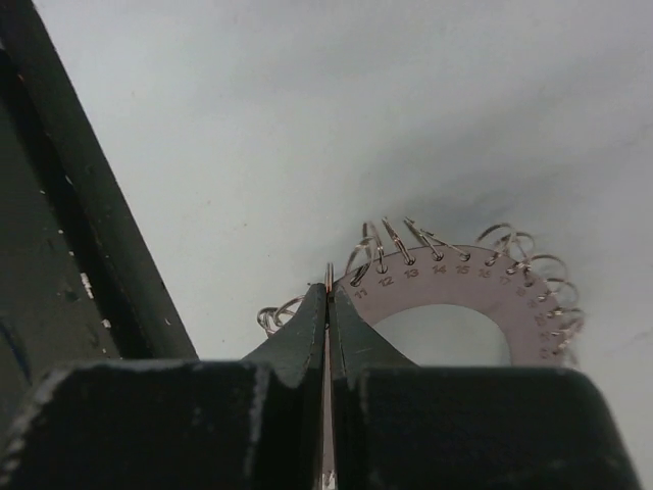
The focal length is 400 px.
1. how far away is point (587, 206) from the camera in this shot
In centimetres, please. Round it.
19
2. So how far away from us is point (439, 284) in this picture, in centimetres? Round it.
17
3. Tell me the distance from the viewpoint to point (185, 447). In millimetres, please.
31
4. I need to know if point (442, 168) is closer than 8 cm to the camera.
no
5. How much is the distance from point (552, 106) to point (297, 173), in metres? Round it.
0.13
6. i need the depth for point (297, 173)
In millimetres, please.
208
